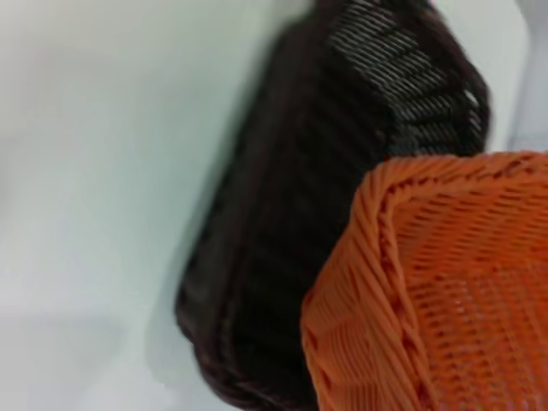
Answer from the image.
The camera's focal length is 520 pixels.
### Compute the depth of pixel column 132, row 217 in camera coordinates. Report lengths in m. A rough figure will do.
0.32

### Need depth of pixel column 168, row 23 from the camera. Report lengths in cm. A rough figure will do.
34

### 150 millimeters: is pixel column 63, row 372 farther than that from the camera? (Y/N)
Y

